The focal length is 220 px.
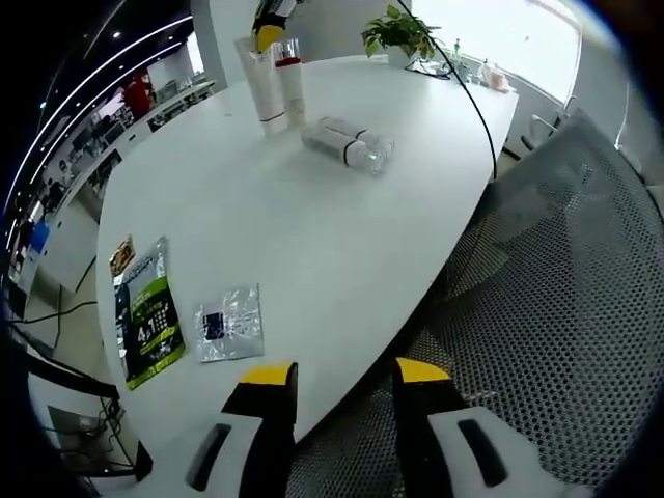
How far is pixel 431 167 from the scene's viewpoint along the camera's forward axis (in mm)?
246

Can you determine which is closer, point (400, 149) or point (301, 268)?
point (301, 268)

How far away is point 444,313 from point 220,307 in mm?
188

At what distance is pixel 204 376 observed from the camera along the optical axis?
13.5cm

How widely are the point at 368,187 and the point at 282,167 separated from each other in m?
0.12

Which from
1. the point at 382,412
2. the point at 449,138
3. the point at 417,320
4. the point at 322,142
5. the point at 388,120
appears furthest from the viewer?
the point at 388,120

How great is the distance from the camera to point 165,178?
0.958 feet

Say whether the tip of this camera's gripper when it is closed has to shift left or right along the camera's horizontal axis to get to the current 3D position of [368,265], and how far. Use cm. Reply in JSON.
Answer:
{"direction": "right", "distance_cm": 2.4}

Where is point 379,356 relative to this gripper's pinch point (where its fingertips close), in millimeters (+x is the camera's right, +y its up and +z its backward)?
(28, -15, -19)

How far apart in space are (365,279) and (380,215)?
0.07 m

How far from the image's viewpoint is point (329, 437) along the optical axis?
117 millimetres

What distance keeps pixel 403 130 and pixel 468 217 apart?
0.649 feet

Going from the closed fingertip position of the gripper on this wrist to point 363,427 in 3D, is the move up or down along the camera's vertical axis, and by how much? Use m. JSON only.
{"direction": "down", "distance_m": 0.063}

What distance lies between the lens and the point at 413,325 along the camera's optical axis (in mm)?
157

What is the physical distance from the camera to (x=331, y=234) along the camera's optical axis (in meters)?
0.20

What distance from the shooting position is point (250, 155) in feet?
0.93

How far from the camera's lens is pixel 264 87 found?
0.23 metres

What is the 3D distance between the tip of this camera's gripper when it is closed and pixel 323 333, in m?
0.03

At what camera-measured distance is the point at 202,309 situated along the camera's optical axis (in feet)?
0.54

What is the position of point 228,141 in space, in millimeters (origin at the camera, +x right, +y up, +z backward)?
(-212, 226, -324)

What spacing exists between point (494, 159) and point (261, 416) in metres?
0.40

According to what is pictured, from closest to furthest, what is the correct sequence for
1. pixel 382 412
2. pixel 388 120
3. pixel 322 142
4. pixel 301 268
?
pixel 382 412 → pixel 301 268 → pixel 322 142 → pixel 388 120

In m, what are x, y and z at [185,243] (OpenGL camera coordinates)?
(-0.181, 0.023, -0.205)

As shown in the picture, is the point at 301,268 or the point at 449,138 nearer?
the point at 301,268

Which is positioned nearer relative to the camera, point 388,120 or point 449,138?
point 449,138

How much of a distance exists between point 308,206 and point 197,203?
161 mm

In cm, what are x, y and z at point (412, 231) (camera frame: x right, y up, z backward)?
(6.5, 2.9, -19.5)
